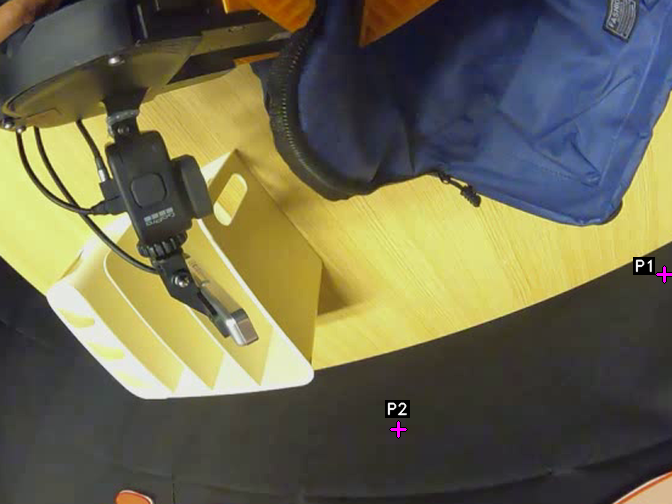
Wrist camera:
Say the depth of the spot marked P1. 45.2 cm
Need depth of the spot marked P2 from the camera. 53.9 cm
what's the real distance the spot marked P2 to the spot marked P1 49.3 cm
